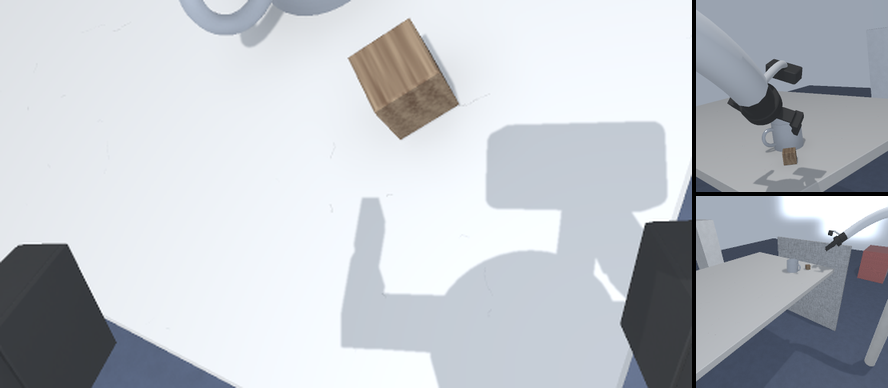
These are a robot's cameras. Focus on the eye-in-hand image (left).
jaw tip to the block distance: 15.5 cm
